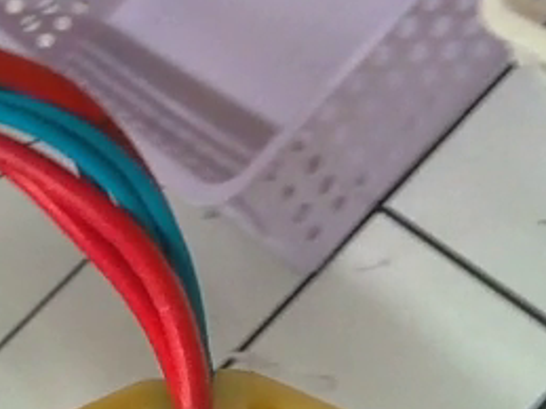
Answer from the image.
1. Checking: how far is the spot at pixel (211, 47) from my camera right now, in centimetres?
around 44.9 centimetres
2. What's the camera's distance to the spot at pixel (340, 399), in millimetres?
around 320 millimetres
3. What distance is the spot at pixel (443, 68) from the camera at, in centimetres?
around 33.4 centimetres
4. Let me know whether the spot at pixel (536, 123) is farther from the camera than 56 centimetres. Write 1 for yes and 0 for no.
0
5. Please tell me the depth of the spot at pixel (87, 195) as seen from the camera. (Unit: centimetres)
around 7.6 centimetres
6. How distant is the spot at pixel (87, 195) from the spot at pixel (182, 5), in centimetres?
around 42.0 centimetres
